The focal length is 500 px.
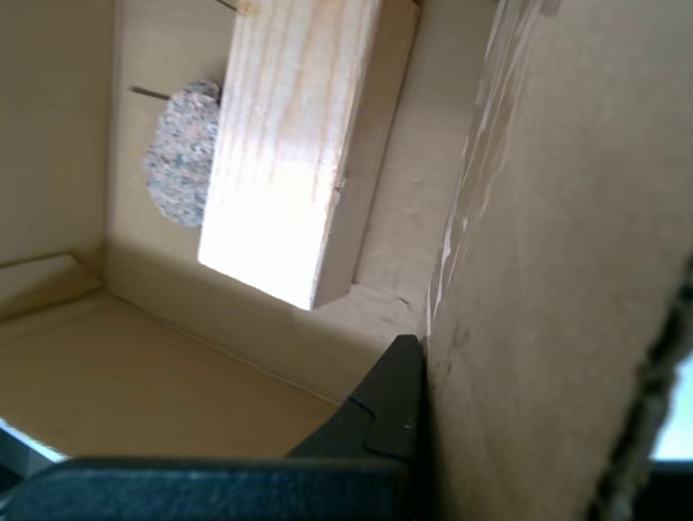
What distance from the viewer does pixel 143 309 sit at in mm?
310

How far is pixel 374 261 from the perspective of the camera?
8.99 inches

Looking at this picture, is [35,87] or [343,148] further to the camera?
[35,87]

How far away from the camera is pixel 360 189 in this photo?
0.21 meters

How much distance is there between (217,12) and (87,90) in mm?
82

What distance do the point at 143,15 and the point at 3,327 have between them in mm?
176

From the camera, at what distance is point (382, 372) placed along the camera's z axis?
83mm

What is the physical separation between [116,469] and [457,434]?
47 millimetres

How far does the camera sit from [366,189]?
0.21 metres

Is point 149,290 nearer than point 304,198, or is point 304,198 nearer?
point 304,198

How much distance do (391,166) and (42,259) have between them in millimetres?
196

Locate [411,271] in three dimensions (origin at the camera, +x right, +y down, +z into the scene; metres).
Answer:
(0.030, 0.005, 0.221)

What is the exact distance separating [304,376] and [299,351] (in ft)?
0.04

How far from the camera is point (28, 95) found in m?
0.24

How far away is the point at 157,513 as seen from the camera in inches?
1.41

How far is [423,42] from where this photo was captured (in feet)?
0.65

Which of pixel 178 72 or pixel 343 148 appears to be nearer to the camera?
pixel 343 148

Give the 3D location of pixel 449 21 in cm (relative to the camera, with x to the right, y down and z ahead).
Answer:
(4.1, -9.3, 19.2)

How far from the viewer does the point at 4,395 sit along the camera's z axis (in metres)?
0.22

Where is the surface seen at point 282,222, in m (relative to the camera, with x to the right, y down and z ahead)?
(-0.025, -0.015, 0.201)
